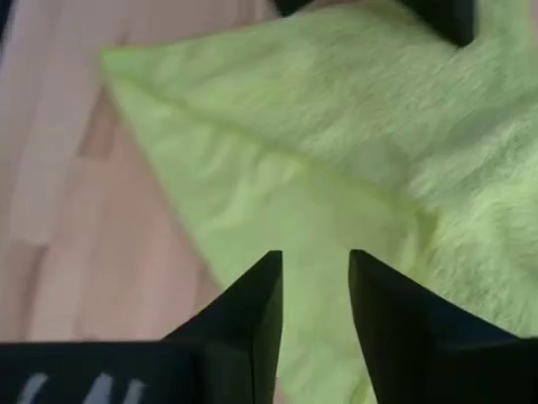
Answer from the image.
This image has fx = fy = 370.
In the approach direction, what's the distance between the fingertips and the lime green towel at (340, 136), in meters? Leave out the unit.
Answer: 0.136
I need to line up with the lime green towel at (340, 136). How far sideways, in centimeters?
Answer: right by 2.5
